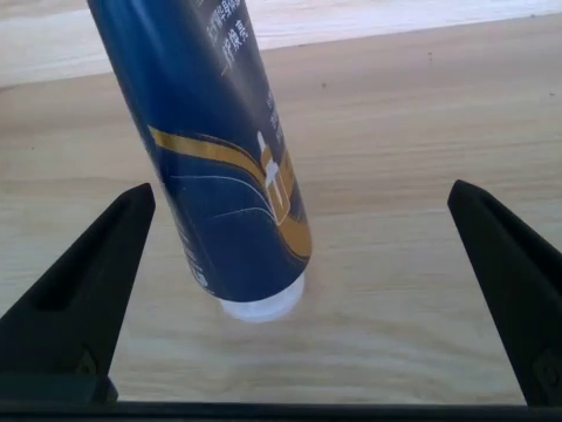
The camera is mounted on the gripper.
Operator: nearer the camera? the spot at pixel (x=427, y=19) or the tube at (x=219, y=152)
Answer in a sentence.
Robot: The tube at (x=219, y=152) is closest.
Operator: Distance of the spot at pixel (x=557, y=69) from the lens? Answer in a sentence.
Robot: It's 30.5 centimeters away.
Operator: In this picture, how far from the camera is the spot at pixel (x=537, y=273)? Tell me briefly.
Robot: 8.3 centimeters.
